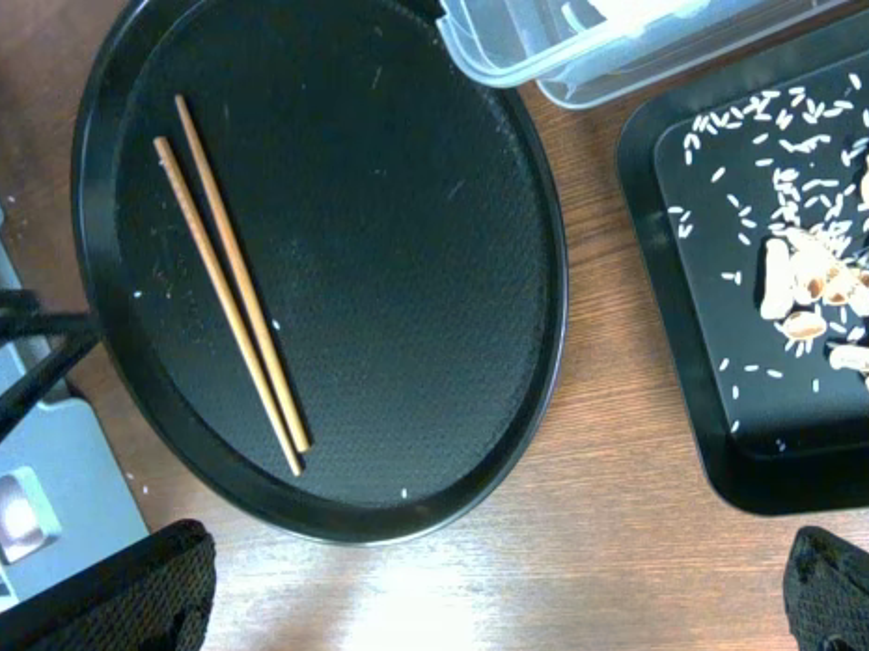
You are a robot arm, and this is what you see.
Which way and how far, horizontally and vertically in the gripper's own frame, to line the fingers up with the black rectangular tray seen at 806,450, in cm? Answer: 15 cm right, then 10 cm down
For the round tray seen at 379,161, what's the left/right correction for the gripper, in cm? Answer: 7 cm left
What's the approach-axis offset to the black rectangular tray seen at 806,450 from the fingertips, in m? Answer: 0.17 m
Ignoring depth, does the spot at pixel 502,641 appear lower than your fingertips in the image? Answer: yes
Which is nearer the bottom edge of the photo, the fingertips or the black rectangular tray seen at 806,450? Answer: the fingertips
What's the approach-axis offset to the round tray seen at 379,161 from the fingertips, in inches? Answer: 11 in
